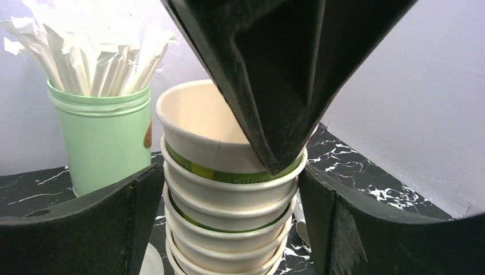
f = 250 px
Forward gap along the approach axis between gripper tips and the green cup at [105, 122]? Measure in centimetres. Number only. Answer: 10.8
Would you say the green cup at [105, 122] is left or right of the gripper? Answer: left
